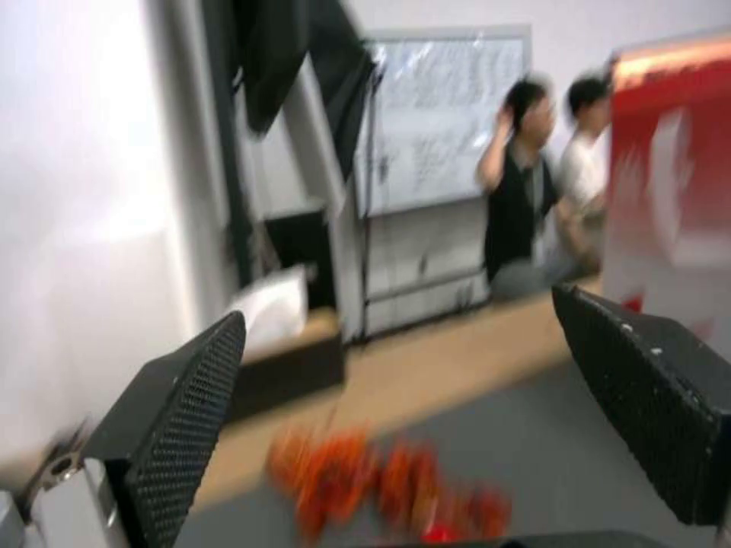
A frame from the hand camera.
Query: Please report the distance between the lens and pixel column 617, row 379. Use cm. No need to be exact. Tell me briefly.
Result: Pixel column 617, row 379 is at a depth of 9 cm.
